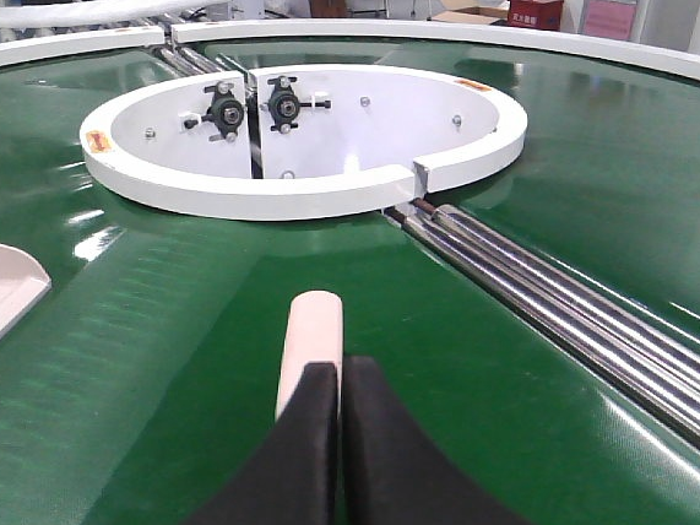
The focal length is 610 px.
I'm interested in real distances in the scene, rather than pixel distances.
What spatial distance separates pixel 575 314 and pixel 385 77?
28.75 inches

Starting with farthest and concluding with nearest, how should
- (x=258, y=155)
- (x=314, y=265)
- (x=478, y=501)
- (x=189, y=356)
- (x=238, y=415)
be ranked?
1. (x=258, y=155)
2. (x=314, y=265)
3. (x=189, y=356)
4. (x=238, y=415)
5. (x=478, y=501)

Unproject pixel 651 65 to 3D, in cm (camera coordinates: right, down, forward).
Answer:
(64.3, -42.1, 131.2)

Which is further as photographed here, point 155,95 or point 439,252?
point 155,95

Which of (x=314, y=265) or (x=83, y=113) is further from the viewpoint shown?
(x=83, y=113)

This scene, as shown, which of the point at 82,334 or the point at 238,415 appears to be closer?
the point at 238,415

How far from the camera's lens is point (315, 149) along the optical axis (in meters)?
1.192

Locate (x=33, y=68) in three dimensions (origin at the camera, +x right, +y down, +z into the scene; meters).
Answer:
(-0.675, -0.416, 1.285)

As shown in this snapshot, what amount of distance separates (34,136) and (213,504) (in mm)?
976

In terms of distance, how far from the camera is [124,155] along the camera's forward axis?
733 millimetres

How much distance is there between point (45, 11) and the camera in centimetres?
170.6

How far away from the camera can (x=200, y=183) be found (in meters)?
0.664

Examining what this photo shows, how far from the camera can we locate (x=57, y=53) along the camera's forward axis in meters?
1.353

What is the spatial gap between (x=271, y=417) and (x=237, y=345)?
0.086 meters

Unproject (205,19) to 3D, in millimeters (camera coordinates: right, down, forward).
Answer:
(-471, -797, 1968)

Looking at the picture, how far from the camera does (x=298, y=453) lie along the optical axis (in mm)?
83

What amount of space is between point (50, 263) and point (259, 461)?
1.892 feet

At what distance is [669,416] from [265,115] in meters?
0.898

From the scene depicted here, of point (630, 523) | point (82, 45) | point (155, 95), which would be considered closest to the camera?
point (630, 523)

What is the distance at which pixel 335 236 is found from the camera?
25.30 inches

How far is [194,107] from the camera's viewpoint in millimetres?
1045

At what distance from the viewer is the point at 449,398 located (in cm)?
43.6

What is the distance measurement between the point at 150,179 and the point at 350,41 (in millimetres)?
1094
